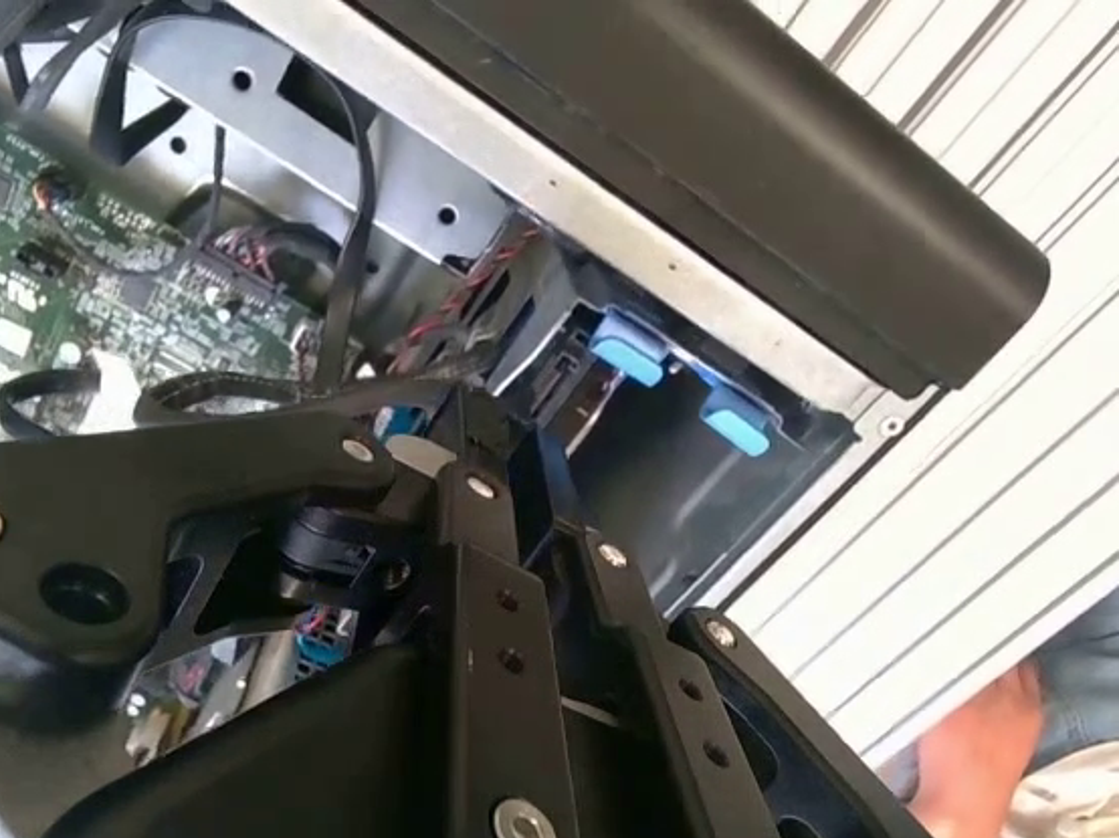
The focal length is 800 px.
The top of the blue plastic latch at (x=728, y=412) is 157 millimetres above the work surface.
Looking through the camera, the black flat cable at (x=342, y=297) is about 224 millimetres away.
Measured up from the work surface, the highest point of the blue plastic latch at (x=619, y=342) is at 156 millimetres.
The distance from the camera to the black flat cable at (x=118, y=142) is 218 millimetres.
